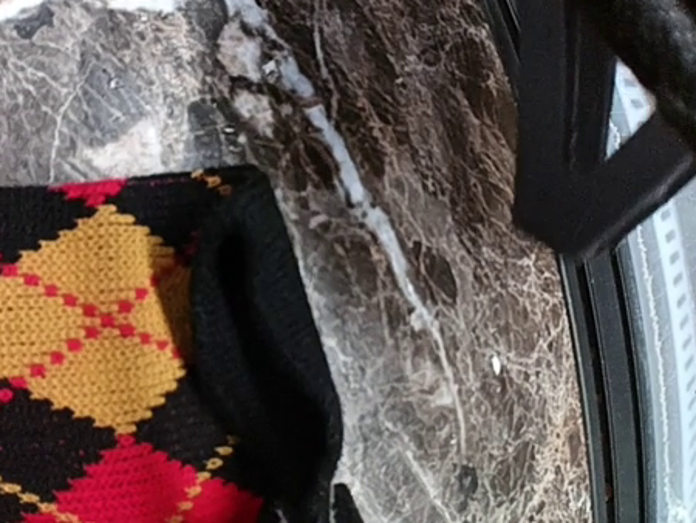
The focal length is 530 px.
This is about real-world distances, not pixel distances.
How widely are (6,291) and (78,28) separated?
52mm

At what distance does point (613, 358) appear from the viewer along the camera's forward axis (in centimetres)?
18.5

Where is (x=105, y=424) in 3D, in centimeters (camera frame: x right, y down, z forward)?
(-3.8, 2.6, 7.5)

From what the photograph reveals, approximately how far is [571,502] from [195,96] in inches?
6.73

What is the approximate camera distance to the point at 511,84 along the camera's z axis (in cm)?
16.5

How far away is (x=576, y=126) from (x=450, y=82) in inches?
2.43

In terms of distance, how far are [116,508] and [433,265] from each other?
0.091 meters

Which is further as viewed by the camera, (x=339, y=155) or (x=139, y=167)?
(x=339, y=155)

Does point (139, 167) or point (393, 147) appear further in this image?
point (393, 147)

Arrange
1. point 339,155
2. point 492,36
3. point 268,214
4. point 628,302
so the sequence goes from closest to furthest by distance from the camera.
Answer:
1. point 268,214
2. point 339,155
3. point 492,36
4. point 628,302

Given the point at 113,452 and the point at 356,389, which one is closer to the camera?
the point at 113,452

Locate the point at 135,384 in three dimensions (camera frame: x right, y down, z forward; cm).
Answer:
(-3.4, 2.0, 7.9)

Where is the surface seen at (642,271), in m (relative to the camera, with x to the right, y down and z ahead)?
(0.125, 0.006, 0.203)

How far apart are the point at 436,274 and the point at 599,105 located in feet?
0.187

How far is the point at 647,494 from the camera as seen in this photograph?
0.655 feet

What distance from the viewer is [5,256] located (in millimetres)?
69

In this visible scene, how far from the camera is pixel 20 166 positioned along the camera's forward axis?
0.255 ft

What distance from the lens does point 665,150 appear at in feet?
0.252

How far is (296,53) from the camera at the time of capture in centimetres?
11.5

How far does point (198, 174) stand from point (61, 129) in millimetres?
27

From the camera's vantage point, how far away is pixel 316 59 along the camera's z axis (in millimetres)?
118

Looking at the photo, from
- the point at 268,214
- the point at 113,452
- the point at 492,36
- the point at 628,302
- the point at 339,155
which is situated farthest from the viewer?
the point at 628,302

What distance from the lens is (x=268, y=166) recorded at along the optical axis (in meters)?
0.107
